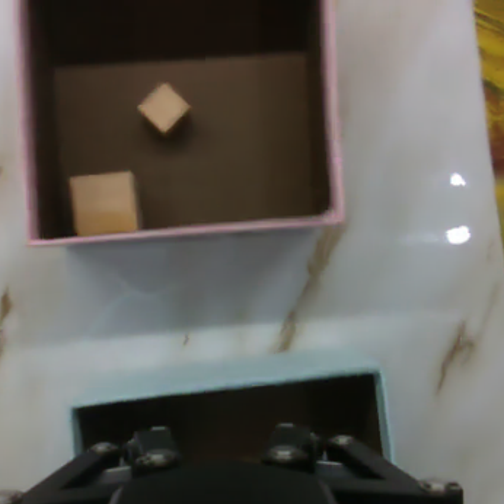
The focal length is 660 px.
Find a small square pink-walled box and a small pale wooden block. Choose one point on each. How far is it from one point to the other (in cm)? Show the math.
Small square pink-walled box: at (239, 174), depth ~ 36.5 cm
Small pale wooden block: at (104, 194), depth ~ 33.4 cm
Gap in the image plane ~ 7.1 cm
Depth gap = 36.5 - 33.4 = 3.1 cm
Distance = sqrt(gap in the image plane**2 + depth gap**2) = sqrt(7.1**2 + 3.1**2) = 7.7 cm
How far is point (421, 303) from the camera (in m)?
0.371
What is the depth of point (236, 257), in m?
0.368
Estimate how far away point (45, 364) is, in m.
0.365
